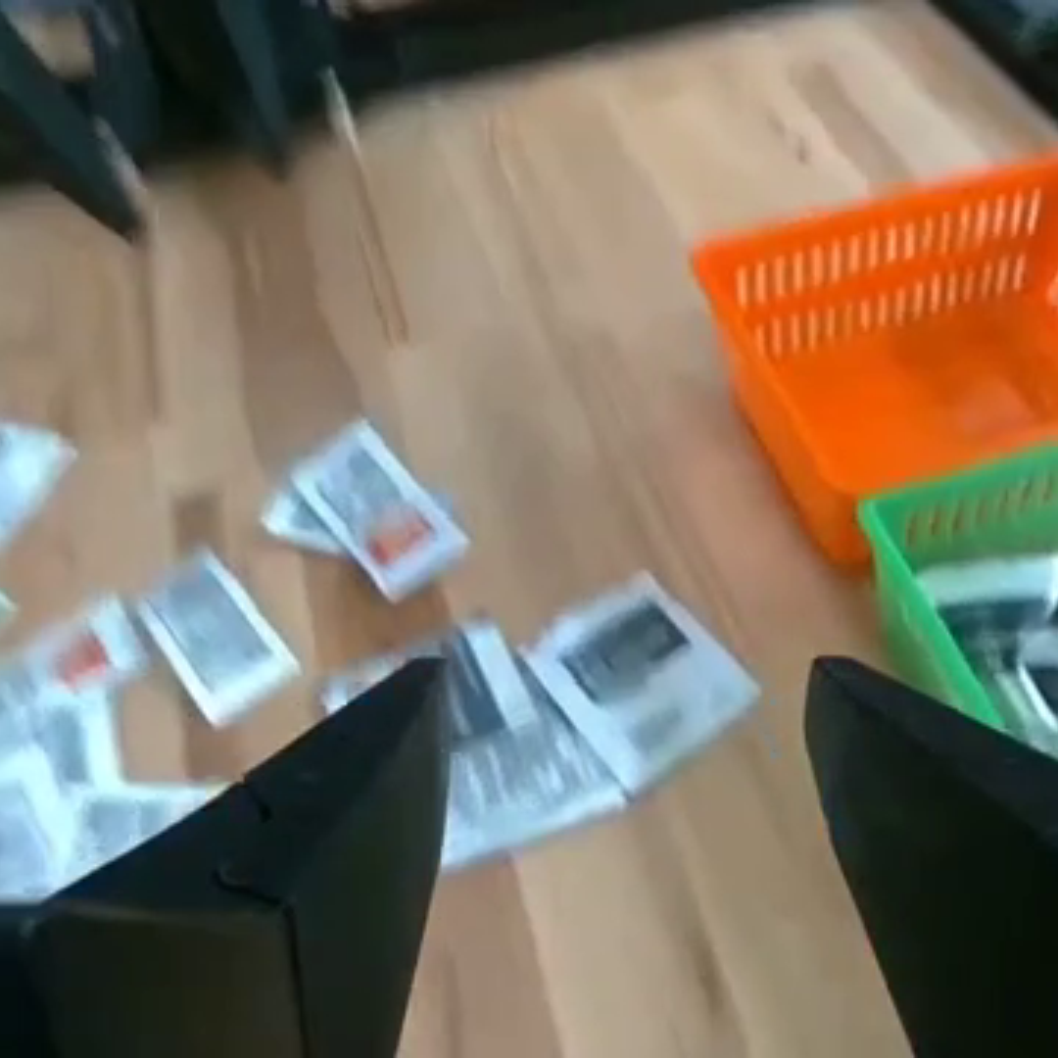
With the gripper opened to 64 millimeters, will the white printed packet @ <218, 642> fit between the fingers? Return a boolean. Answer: True
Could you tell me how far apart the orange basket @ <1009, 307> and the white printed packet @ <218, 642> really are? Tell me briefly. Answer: Best guess: 310 millimeters.
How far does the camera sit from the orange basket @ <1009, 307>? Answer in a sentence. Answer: Its depth is about 359 millimeters.
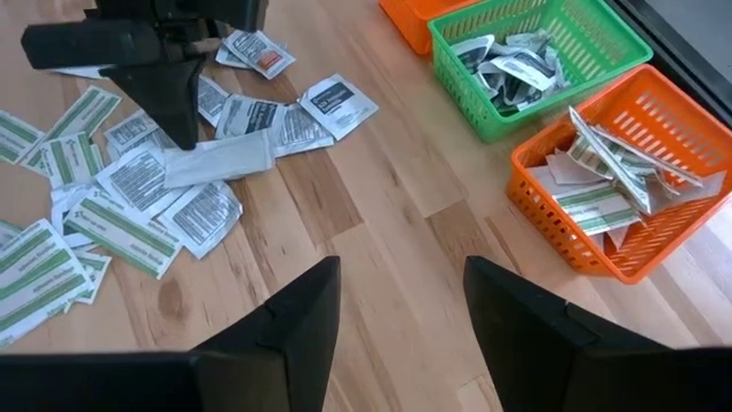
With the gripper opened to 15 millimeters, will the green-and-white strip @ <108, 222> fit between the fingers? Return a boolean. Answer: False
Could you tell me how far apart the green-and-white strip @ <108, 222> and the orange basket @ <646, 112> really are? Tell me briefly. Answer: Best guess: 440 millimeters.
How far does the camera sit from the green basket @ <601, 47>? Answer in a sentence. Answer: Its depth is about 324 millimeters.
